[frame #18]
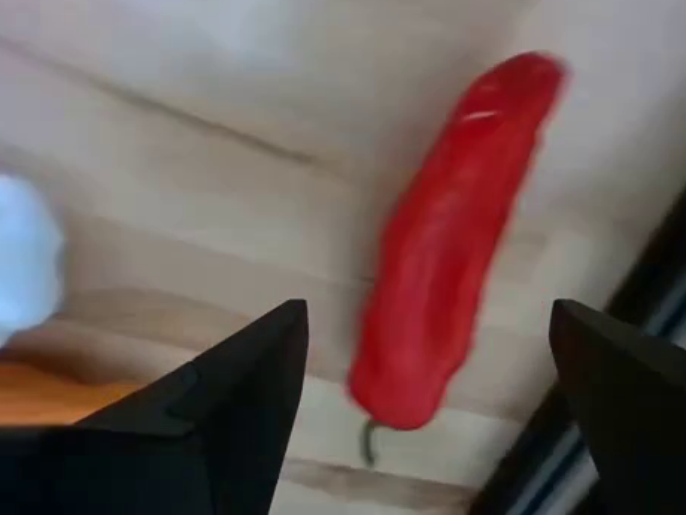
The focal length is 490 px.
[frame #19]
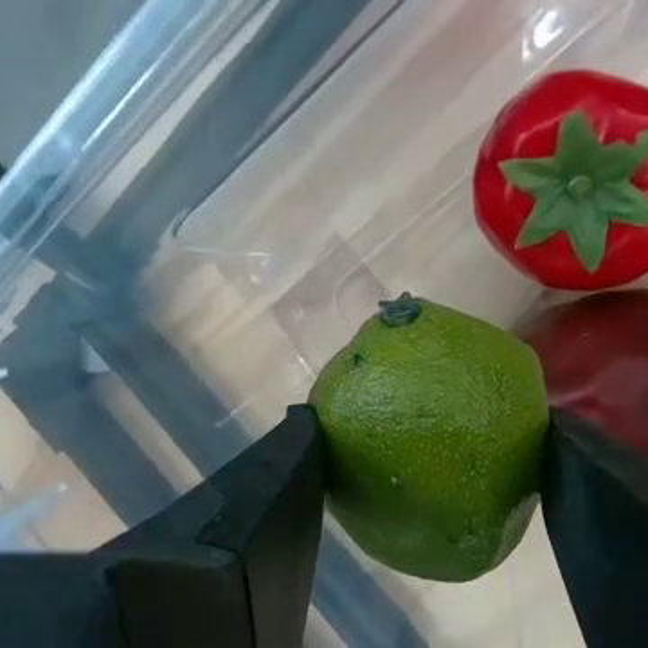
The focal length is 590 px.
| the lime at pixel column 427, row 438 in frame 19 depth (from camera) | 3.5 in. |
